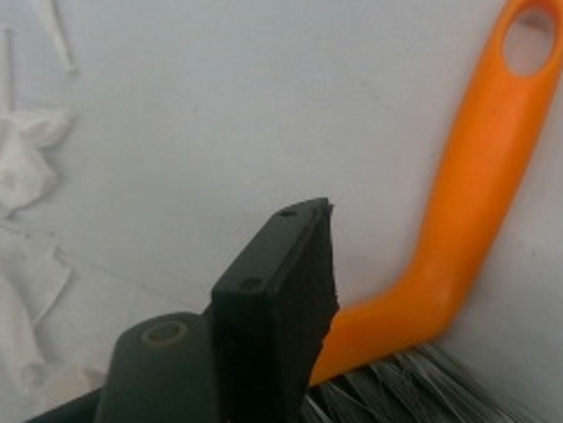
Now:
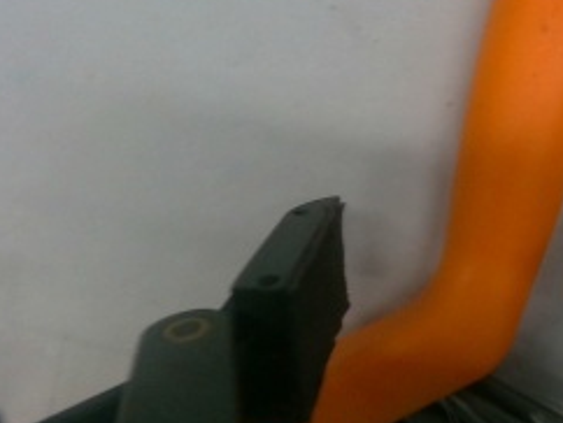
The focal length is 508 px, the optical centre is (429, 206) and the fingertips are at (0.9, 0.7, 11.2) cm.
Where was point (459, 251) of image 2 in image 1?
[425, 255]
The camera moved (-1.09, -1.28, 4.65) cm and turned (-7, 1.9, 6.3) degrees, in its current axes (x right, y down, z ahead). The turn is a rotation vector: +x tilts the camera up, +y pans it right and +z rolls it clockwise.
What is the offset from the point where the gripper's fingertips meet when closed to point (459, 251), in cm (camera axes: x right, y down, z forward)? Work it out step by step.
Same point in image 1: (425, 255)
Lens distortion: small
With the camera's turn undone = (425, 255) rotated by (7, -1.9, -6.3) degrees = (410, 194)
Parallax in y = 194 - 251 = -57 px
Pixels from centre = 194 - 206 = -12 px
Depth = (focal length · move down - pixels from centre · move ahead) / parallax = (508 · (-1.28) - (-12) · 4.65) / (-57) = (-650.24 - (-55.8)) / (-57) = -594.44 / (-57) = 10.4 cm
Right of the camera = (x - centre x) · depth / focal length = (459 - 429) · 10.4 / 508 = 0.6 cm
Down from the camera = (y - centre y) · depth / focal length = (251 - 206) · 10.4 / 508 = 0.9 cm
From the fingertips = (right, down, depth) - fingertips = (0.6, 0.9, 10.4) - (0.9, 0.7, 11.2) = (-0.3, 0.2, -0.8) cm
Would closing now pinch that exact spot? yes
